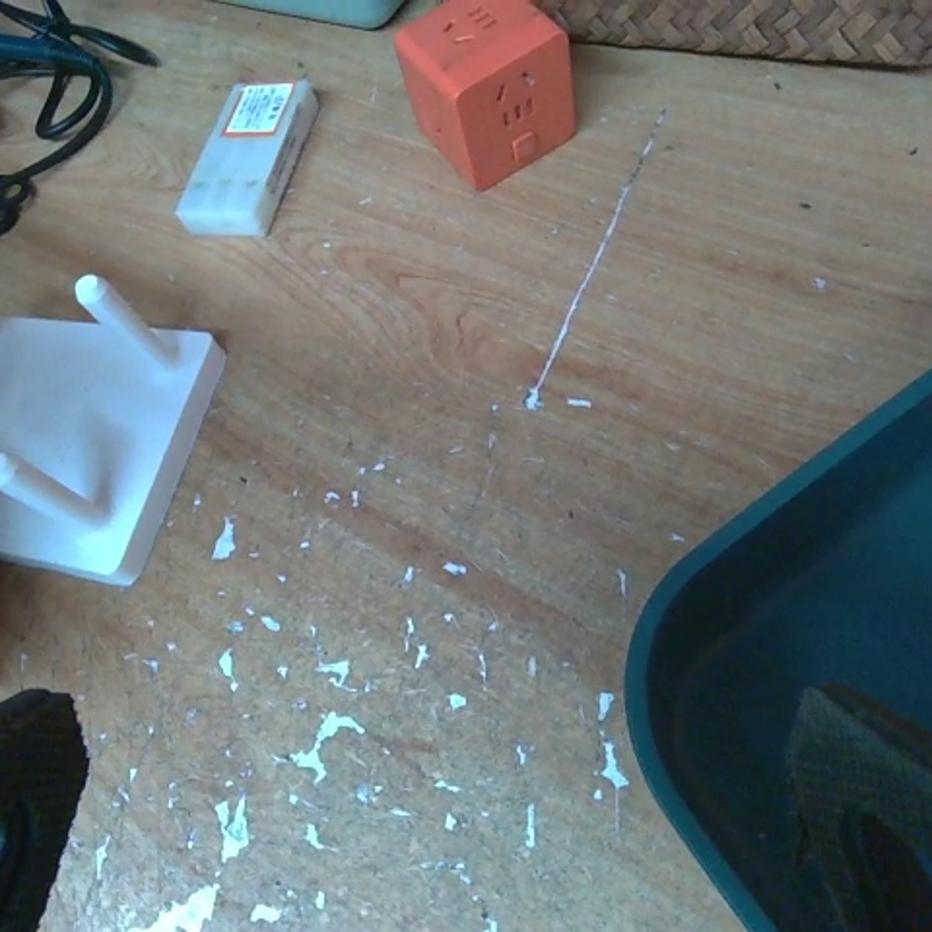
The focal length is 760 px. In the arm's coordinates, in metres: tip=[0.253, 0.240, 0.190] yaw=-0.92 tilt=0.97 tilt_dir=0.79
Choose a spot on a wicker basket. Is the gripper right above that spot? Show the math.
Wicker basket: pixel (898, 33)
Where the gripper would land: (552, 806)
Offset right in the picture ≈ 0.172 m
Offset up in the picture ≈ 0.293 m
Picture right, in the arm's axes = (cos(yaw), sin(yaw)) = (cos(-0.92), sin(-0.92)) = (0.606, -0.796)
Picture up, in the arm's axes = (-sin(yaw), cos(yaw)) = (0.796, 0.606)
Move = offset right · picture right + offset up · picture up = 0.172 · (0.606, -0.796) + 0.293 · (0.796, 0.606) = (0.337, 0.041) m
Goal = tip + move = (0.253, 0.240) + (0.337, 0.041) = (0.590, 0.281) m
Length of the move = √(0.337² + 0.041²) = 0.339 m
Lined up (within 0.02 m)? 0.339 ≥ 0.02, so no
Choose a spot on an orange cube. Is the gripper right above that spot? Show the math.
Orange cube: pixel (484, 63)
Where the gripper would land: (552, 806)
Offset right in the picture ≈ -0.001 m
Offset up in the picture ≈ 0.289 m
Picture right, in the arm's axes = (cos(yaw), sin(yaw)) = (cos(-0.92), sin(-0.92)) = (0.606, -0.796)
Picture up, in the arm's axes = (-sin(yaw), cos(yaw)) = (0.796, 0.606)
Move = offset right · picture right + offset up · picture up = -0.001 · (0.606, -0.796) + 0.289 · (0.796, 0.606) = (0.229, 0.176) m
Goal = tip + move = (0.253, 0.240) + (0.229, 0.176) = (0.482, 0.416) m
Length of the move = √(0.229² + 0.176²) = 0.289 m
Lined up (within 0.02 m)? 0.289 ≥ 0.02, so no
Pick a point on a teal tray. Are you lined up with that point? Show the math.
Teal tray: pixel (890, 573)
Where the gripper would land: (552, 806)
Offset right in the picture ≈ 0.119 m
Offset up in the picture ≈ 0.069 m
Picture right, in the arm's axes = (cos(yaw), sin(yaw)) = (cos(-0.92), sin(-0.92)) = (0.606, -0.796)
Picture up, in the arm's axes = (-sin(yaw), cos(yaw)) = (0.796, 0.606)
Move = offset right · picture right + offset up · picture up = 0.119 · (0.606, -0.796) + 0.069 · (0.796, 0.606) = (0.127, -0.053) m
Goal = tip + move = (0.253, 0.240) + (0.127, -0.053) = (0.380, 0.187) m
Length of the move = √(0.127² + (-0.053)²) = 0.138 m
Lined up (within 0.02 m)? 0.138 ≥ 0.02, so no
